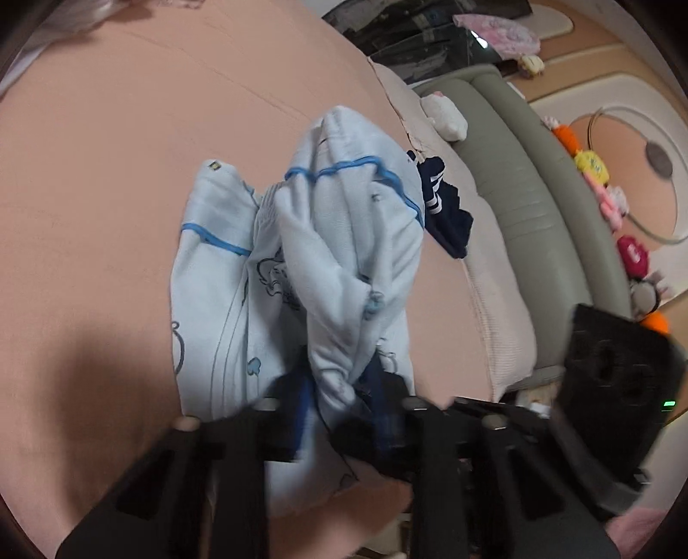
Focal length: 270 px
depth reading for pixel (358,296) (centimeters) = 8.2
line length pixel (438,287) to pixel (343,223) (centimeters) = 30.2
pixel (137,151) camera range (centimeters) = 9.3
